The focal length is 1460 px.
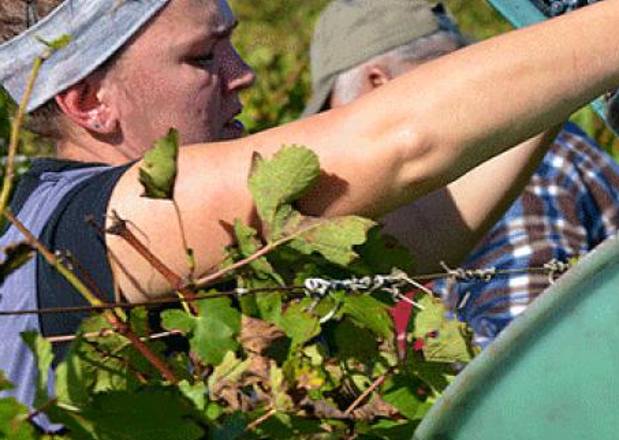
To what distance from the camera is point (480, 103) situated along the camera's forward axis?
1.59m

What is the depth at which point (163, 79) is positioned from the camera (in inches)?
85.4

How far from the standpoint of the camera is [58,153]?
2.35 m

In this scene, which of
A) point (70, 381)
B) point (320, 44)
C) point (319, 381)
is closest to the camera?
point (70, 381)

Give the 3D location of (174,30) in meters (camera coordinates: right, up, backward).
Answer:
(-0.20, 0.28, -2.17)

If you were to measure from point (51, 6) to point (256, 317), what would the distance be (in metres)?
0.83

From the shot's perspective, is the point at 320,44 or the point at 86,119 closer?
the point at 86,119

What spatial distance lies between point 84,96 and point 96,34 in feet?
0.36

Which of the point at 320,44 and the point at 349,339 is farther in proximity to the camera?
the point at 320,44

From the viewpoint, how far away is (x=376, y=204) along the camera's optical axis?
166cm

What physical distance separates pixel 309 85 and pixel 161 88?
3156 mm

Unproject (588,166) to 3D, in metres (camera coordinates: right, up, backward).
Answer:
(0.73, 0.14, -3.78)

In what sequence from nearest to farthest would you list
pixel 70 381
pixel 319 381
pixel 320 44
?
pixel 70 381 → pixel 319 381 → pixel 320 44

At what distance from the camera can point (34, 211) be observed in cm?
203

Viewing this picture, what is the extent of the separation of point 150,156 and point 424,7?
8.57 ft

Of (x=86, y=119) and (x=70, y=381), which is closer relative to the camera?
(x=70, y=381)

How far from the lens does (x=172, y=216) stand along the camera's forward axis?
5.62 ft

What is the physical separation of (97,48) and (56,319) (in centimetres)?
43

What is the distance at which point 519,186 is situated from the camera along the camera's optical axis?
2.40 metres

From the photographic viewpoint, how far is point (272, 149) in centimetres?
165

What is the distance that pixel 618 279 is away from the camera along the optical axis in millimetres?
1231

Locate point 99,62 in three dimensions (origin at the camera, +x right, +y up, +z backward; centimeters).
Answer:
(-30, 23, -214)

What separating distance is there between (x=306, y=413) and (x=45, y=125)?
39.7 inches
